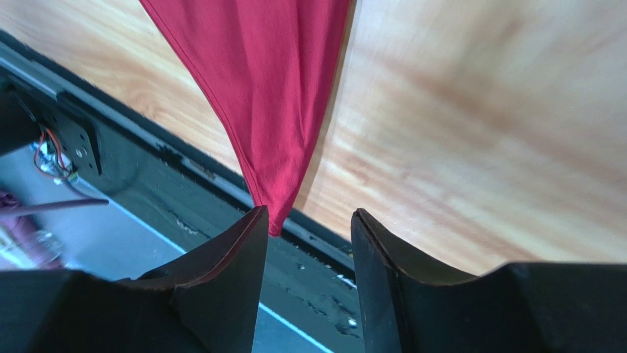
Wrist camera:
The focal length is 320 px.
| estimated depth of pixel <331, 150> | 19 cm |
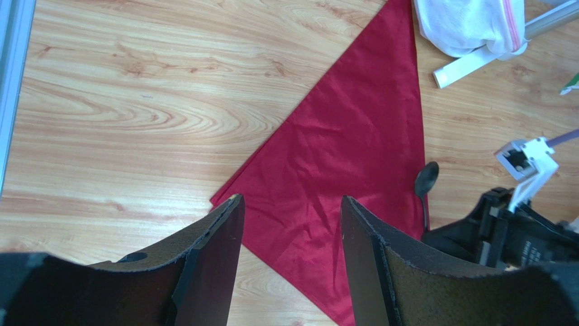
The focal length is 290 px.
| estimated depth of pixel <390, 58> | 46 cm |
